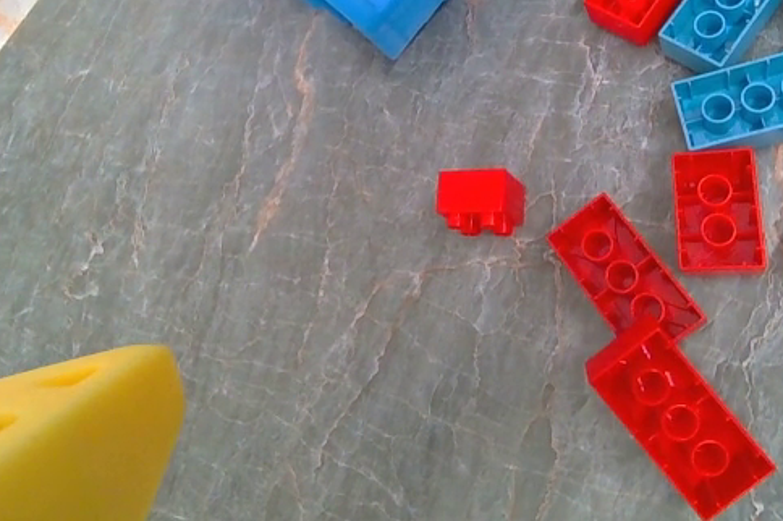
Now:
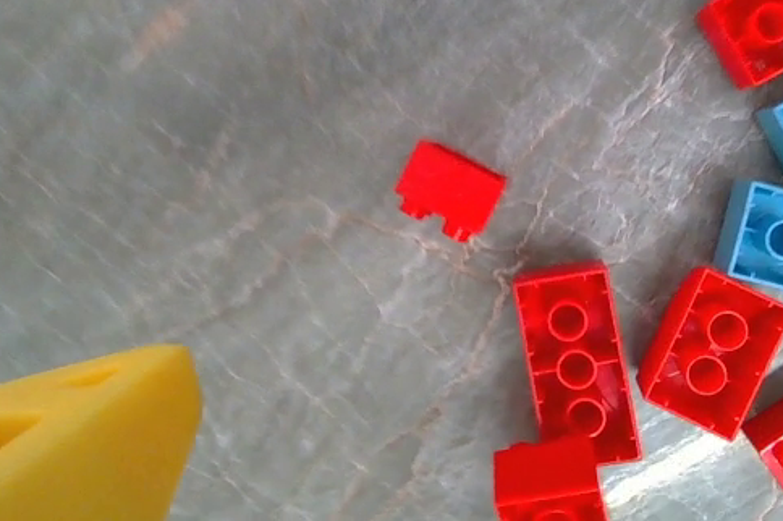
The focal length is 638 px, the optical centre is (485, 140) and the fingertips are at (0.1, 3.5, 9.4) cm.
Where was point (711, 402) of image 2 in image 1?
[732, 247]
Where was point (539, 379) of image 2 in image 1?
[600, 300]
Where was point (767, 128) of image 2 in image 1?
[670, 53]
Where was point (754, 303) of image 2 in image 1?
[721, 159]
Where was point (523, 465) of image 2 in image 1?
[605, 354]
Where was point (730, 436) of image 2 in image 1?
[762, 263]
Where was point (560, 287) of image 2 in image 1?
[579, 222]
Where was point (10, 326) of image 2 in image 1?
[220, 479]
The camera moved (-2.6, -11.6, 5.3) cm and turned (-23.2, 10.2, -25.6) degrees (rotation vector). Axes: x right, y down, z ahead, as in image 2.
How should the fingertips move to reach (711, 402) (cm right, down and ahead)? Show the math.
In image 1: (732, 247)
Lens distortion: small
Without the rotation = (732, 247) rotated by (23.2, -10.2, 25.6) degrees = (599, 61)
Disparity in y = 61 - 402 = -341 px
Pixels from centre = 61 - 140 = -79 px
Depth = (focal length * move down - pixels from centre * move ahead) / disparity = (638 * (-11.6) - (-79) * 5.3) / (-341) = (-7400.8 - (-418.7)) / (-341) = -6982.1 / (-341) = 20.5 cm
Right of the camera = (x - centre x) * depth / focal length = (711 - 485) * 20.5 / 638 = 7.3 cm
Down from the camera = (y - centre y) * depth / focal length = (402 - 140) * 20.5 / 638 = 8.4 cm
Offset = (right, down, depth) - fingertips = (7.3, 8.4, 20.5) - (0.1, 3.5, 9.4) = (7.2, 4.9, 11.1) cm
Between the fingers? no
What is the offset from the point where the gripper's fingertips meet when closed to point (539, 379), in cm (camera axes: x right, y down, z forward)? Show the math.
In image 1: (600, 300)
Lens distortion: small
Without the rotation = (600, 300) rotated by (23.2, -10.2, 25.6) degrees = (465, 53)
Disparity in y = 53 - 379 = -326 px
Pixels from centre = 53 - 140 = -87 px
Depth = (focal length * move down - pixels from centre * move ahead) / disparity = (638 * (-11.6) - (-87) * 5.3) / (-326) = (-7400.8 - (-461.1)) / (-326) = -6939.7 / (-326) = 21.3 cm
Right of the camera = (x - centre x) * depth / focal length = (539 - 485) * 21.3 / 638 = 1.8 cm
Down from the camera = (y - centre y) * depth / focal length = (379 - 140) * 21.3 / 638 = 8.0 cm
Offset = (right, down, depth) - fingertips = (1.8, 8.0, 21.3) - (0.1, 3.5, 9.4) = (1.7, 4.5, 11.9) cm
Between the fingers? no
